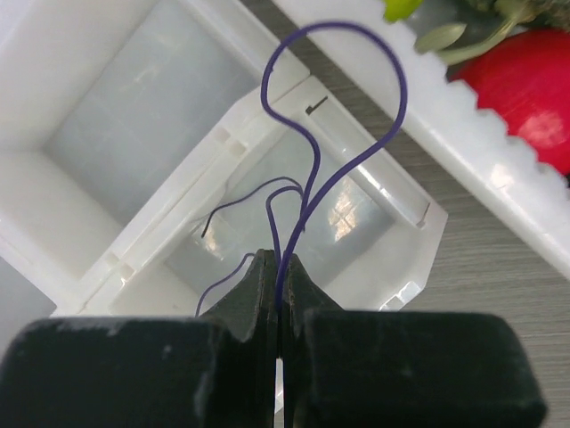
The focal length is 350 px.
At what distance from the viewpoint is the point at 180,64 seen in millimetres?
236

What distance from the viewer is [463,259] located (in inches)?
9.85

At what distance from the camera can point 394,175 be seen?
0.668ft

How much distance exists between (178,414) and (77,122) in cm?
27.4

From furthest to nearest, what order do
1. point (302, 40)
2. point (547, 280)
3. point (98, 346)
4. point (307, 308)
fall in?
point (547, 280)
point (302, 40)
point (307, 308)
point (98, 346)

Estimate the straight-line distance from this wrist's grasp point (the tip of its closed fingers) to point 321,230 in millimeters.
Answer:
106

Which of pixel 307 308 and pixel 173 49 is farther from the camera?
pixel 173 49

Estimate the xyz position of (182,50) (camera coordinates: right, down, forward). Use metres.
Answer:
(-0.070, -0.111, 0.234)

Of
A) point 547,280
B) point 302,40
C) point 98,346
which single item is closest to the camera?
point 98,346

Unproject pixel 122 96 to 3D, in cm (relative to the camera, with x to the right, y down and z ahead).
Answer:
(-11.4, -8.3, 24.3)

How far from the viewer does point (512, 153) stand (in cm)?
9.5

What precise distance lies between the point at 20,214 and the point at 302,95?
17.1 centimetres

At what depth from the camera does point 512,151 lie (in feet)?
0.31

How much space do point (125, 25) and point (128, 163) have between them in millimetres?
91

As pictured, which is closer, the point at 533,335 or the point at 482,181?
the point at 482,181

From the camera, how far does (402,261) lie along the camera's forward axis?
193mm

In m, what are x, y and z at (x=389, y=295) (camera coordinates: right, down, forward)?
(0.053, 0.041, 0.179)

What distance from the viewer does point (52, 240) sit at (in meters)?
0.20

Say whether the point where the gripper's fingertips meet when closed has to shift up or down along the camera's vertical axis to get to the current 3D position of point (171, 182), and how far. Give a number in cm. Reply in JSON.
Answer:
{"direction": "up", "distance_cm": 3.5}

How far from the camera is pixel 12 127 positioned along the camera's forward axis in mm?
213

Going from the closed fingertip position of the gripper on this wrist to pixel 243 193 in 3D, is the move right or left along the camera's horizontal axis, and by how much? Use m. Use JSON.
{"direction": "left", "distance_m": 0.027}

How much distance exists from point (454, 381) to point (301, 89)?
0.603 ft

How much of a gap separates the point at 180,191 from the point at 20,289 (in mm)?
204

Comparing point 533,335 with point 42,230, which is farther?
point 533,335

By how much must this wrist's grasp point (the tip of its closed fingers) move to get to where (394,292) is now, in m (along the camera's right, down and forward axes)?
(0.059, 0.021, 0.029)

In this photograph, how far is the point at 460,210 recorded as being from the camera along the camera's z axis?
0.799 feet
